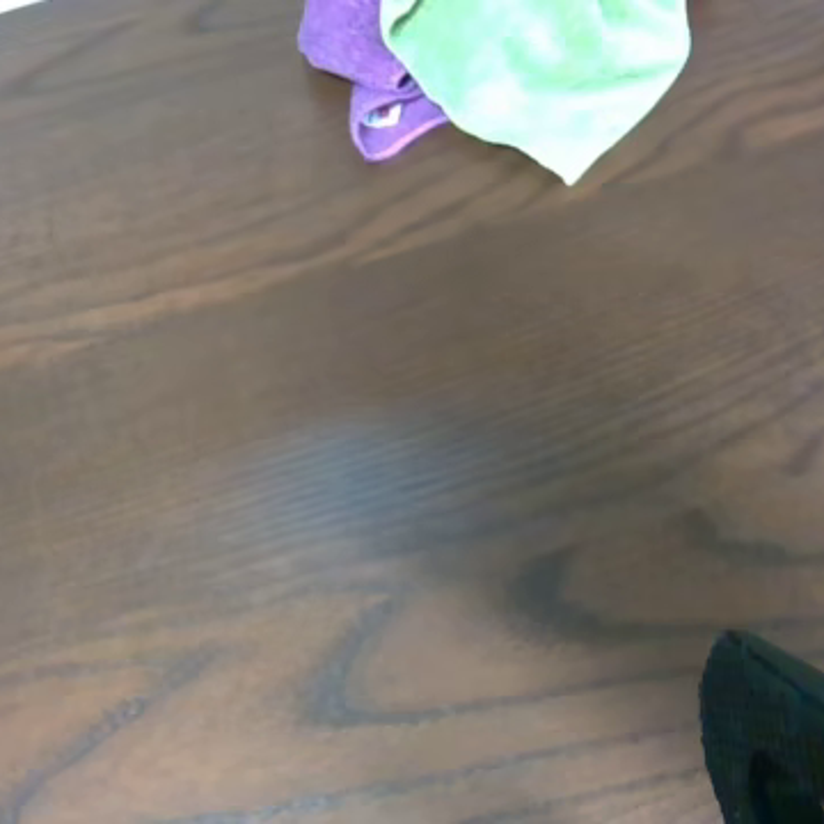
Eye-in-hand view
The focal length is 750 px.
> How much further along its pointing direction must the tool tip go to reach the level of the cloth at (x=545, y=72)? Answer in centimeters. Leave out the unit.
39.0
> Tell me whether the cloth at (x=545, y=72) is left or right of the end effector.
right
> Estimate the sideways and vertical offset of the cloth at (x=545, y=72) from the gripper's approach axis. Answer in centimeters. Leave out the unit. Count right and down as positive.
11.4, -7.1
